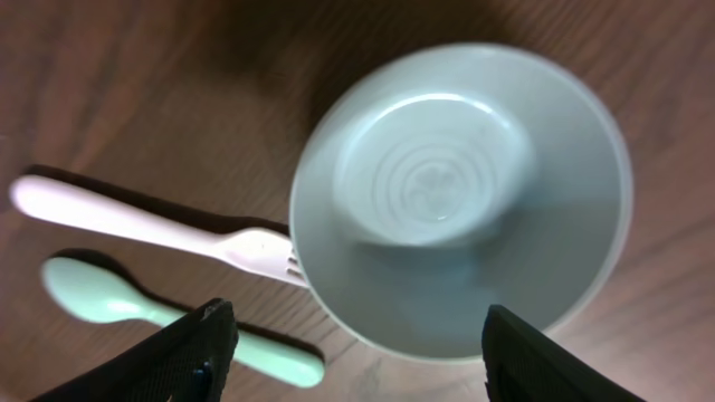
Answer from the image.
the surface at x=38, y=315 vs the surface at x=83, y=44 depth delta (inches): 1.7
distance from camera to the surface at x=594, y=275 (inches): 5.5
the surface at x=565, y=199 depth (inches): 6.0
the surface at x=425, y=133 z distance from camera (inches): 6.5
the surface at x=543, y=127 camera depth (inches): 5.9
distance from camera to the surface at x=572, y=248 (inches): 5.9
